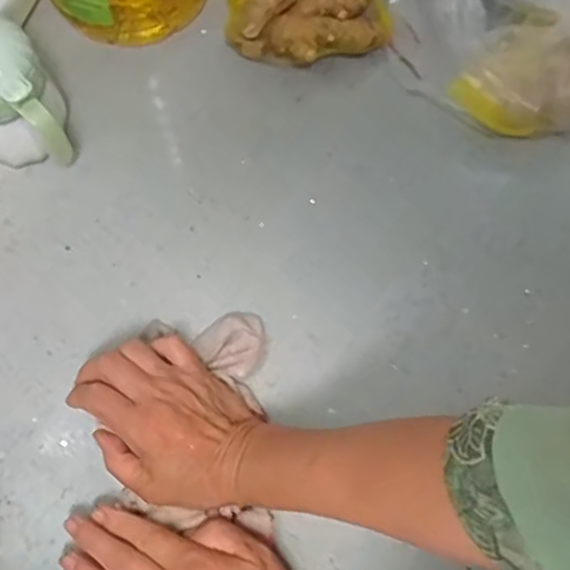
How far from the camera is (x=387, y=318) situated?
1.752 feet

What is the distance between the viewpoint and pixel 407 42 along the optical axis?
61.6 cm

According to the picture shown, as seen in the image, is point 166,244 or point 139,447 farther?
point 166,244

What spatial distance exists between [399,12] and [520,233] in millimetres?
244

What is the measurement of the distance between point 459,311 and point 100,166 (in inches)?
13.02

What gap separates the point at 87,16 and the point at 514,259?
0.427m

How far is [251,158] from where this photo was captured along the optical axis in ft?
1.924

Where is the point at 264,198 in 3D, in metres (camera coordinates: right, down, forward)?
(-0.018, -0.075, 0.570)

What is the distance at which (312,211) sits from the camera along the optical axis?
1.860 feet

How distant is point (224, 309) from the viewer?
52.9 cm

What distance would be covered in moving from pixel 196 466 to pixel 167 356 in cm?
8.6

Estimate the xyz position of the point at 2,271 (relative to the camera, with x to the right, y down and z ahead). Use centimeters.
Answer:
(-23.6, -1.2, 53.9)

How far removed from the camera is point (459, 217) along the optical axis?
0.561 m

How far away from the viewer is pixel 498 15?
22.14 inches

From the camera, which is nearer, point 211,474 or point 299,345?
point 211,474

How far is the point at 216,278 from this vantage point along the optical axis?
0.542m

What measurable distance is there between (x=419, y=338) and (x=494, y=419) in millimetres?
210

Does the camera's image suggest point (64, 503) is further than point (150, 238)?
No

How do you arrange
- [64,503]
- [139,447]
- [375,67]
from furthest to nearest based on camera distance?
[375,67] → [64,503] → [139,447]

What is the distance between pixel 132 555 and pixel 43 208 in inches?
11.69

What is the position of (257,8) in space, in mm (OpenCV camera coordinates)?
(-25, -244, 577)

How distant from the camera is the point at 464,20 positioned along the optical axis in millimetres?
582

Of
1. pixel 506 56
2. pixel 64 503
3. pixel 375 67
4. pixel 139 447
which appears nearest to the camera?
pixel 139 447
